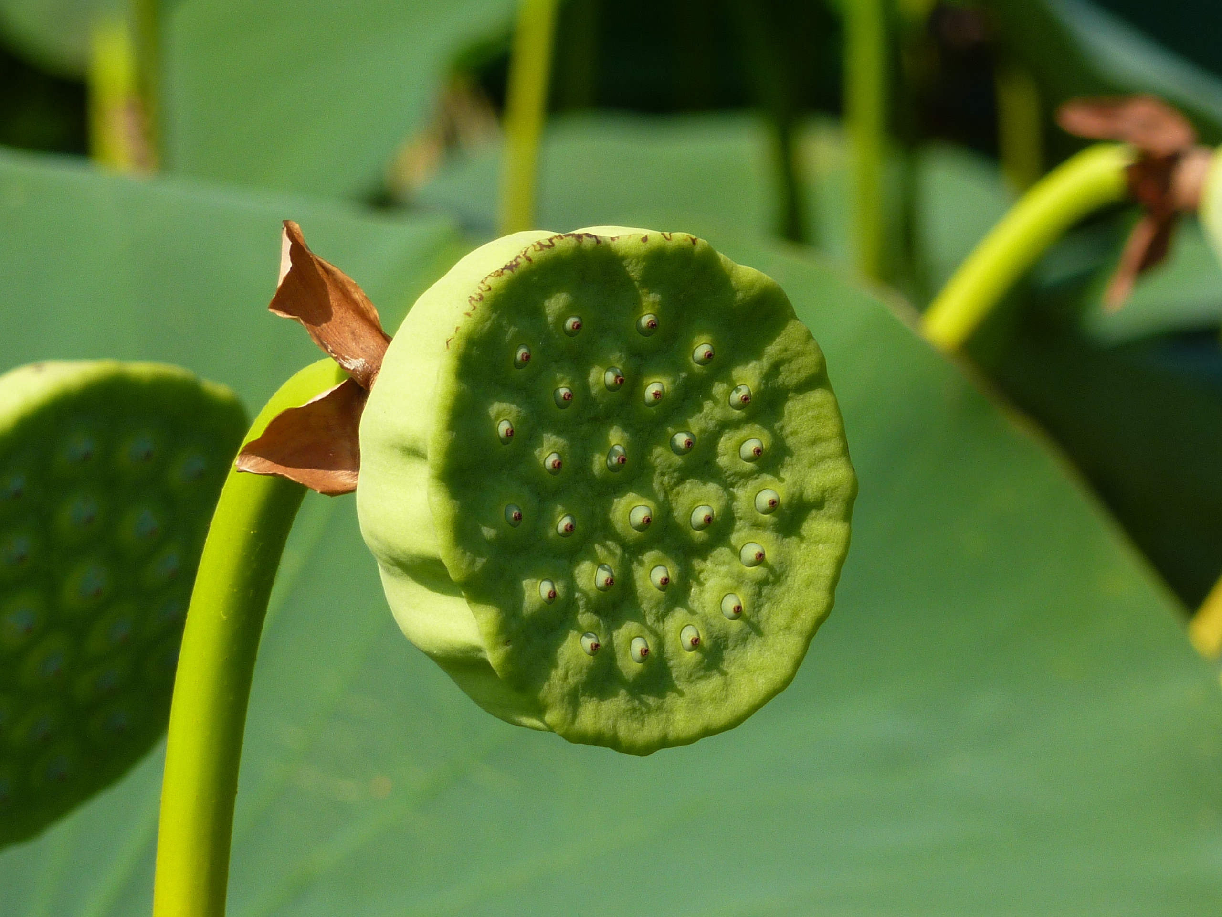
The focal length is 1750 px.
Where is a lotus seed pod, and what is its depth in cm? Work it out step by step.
Position in the image: (614, 510)
Edge pixels: (526, 235), (687, 741)
Size in the image = √((687 − 526)² + (741 − 235)²) = 531 px
True size ≈ 9.6 cm
Distance from the camera = focal length × true size ÷ size in the image = 1750 × 9.6 ÷ 531 = 31.6 cm
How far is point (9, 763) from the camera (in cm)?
40.2
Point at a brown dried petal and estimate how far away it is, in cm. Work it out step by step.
Position in the image: (329, 308)
Edge pixels: (285, 220), (376, 377)
Size in the image = √((376 − 285)² + (377 − 220)²) = 181 px
True size ≈ 3.2 cm
Distance from the camera = focal length × true size ÷ size in the image = 1750 × 3.2 ÷ 181 = 30.9 cm
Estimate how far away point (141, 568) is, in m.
0.394
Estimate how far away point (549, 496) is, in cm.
31.3
